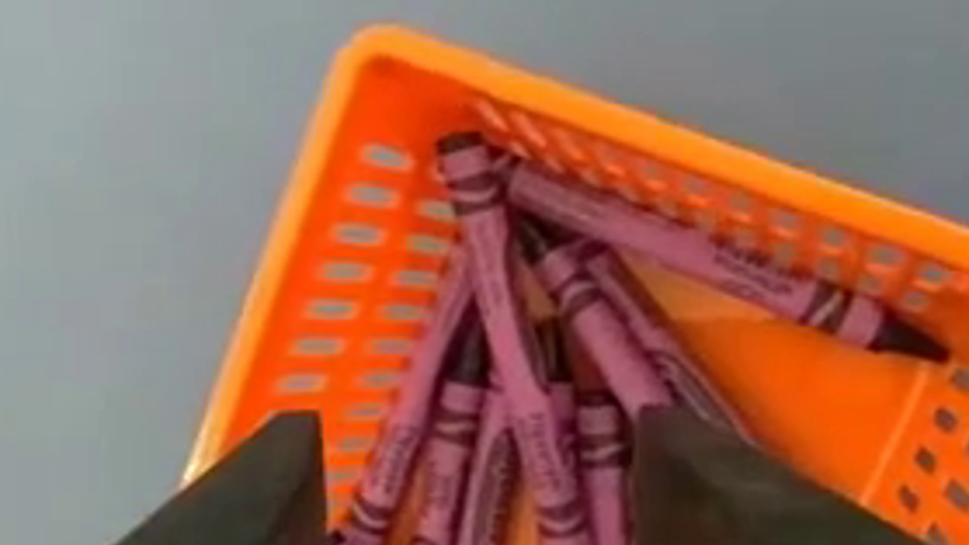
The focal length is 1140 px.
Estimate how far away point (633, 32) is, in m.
0.22
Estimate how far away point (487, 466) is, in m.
0.22
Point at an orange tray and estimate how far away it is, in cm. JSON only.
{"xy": [929, 439], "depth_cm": 18.4}
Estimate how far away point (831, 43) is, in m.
0.20
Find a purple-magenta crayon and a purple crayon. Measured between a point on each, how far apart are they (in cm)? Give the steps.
Purple-magenta crayon: pixel (474, 178), depth ≈ 19.2 cm
Purple crayon: pixel (560, 199), depth ≈ 19.8 cm
Offset in the image plane ≈ 1.6 cm
Depth offset = 19.8 - 19.2 = 0.6 cm
Distance = √(offset in the image plane² + depth offset²) = √(1.6² + 0.6²) = 1.7 cm
